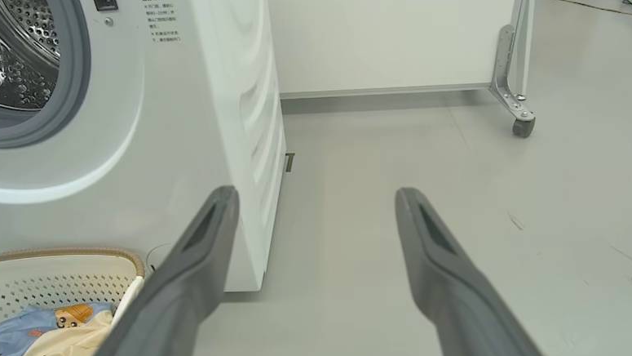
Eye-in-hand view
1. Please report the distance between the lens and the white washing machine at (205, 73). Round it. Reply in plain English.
Roughly 0.39 m.
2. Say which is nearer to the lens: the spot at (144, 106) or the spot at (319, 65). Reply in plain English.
The spot at (144, 106) is in front.
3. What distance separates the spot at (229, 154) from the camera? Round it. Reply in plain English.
Around 0.45 m.
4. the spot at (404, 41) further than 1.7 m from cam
no
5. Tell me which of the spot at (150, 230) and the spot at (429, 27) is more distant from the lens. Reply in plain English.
The spot at (429, 27), I'd say.
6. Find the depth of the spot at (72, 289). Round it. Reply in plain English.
0.54 m from the camera.
